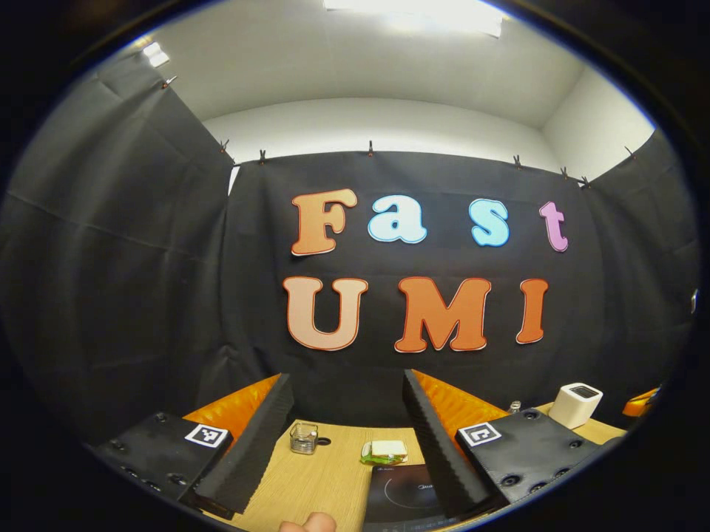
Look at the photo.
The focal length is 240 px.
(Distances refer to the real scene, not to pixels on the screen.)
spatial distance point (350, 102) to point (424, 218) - 58.4 in
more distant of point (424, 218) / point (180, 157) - point (424, 218)
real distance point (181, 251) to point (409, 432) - 43.2 in
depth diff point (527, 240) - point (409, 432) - 7.4 in
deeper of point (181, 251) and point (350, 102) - point (350, 102)
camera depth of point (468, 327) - 31.4 in
